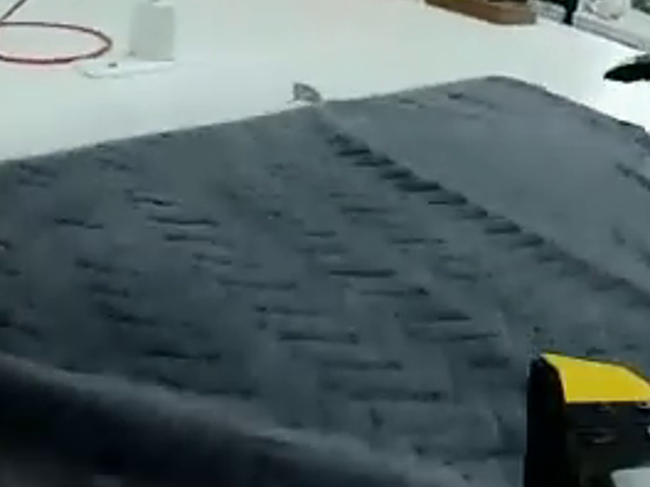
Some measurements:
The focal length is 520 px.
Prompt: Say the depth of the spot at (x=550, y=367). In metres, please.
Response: 0.111

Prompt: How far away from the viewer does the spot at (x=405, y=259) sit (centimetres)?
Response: 25.9

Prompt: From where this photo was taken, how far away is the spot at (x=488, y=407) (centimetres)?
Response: 18.4

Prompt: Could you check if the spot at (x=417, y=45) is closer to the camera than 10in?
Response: No.

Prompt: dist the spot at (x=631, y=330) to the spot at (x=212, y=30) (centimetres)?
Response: 61.1

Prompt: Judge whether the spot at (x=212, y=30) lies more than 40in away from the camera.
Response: No.

